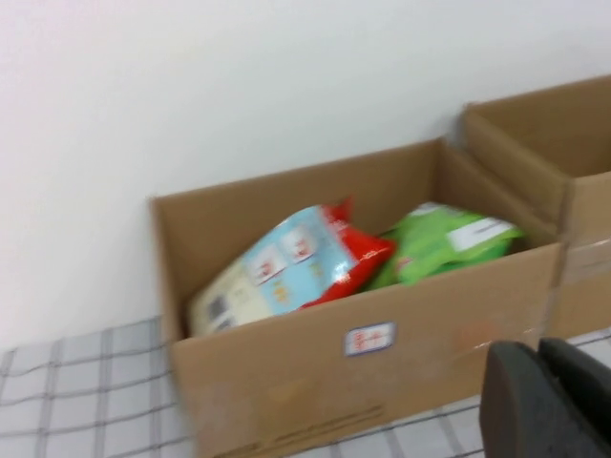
- How far off is the point at (145, 278) from the point at (585, 311) in m?
- 0.441 meters
- Give me the range from the camera to the point at (314, 92). In m, please.
- 0.551 meters
- Looking from the camera, how much further away is the point at (145, 278) than the point at (556, 391) in m?
- 0.522 meters
- What's the straight distance from the point at (262, 313) over to the point at (556, 391) in m?
- 0.414 meters
- How far does the camera sit from the point at (262, 313) in m?
- 0.495 meters
- How far off is the point at (352, 92) from the point at (314, 92) in m?
- 0.039 meters
